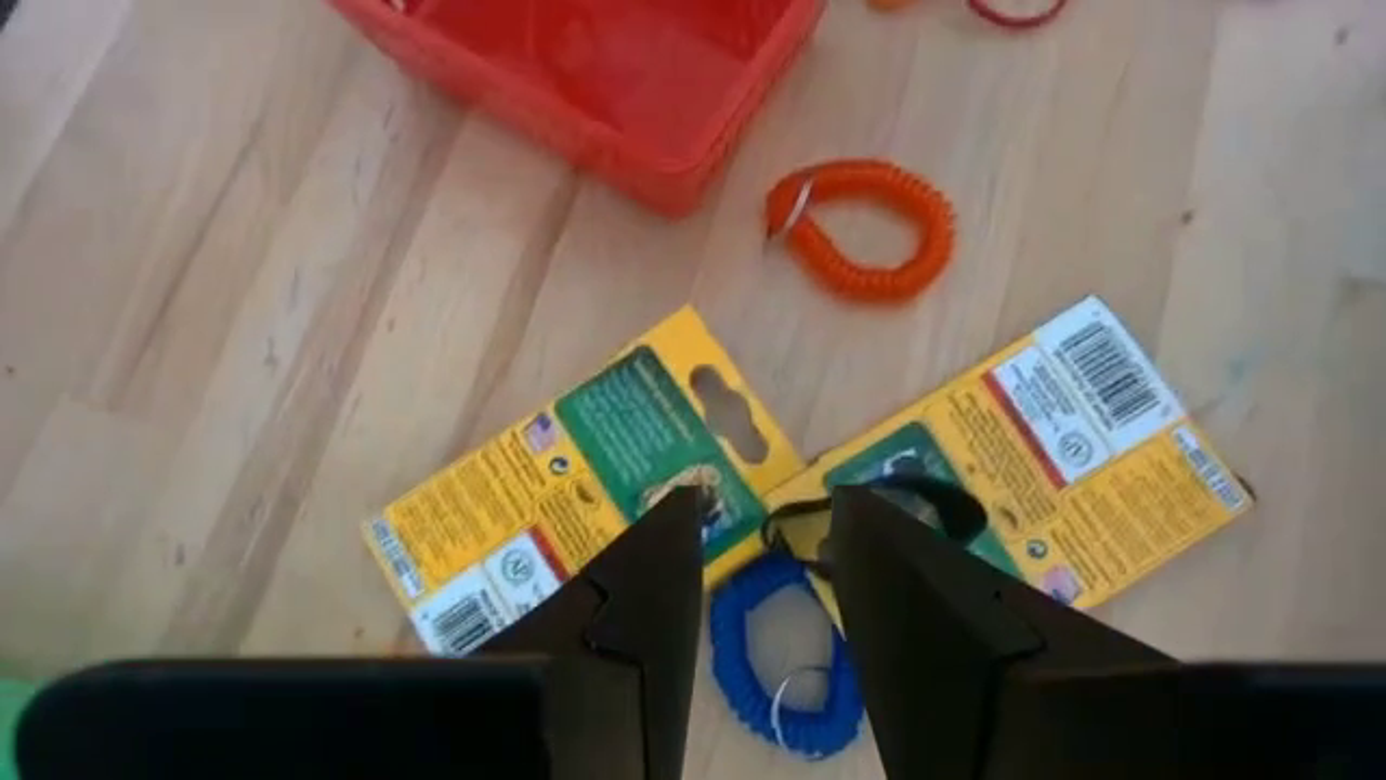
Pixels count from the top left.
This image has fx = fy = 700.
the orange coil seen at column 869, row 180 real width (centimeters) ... 5.6
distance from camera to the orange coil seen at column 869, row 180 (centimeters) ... 22.2
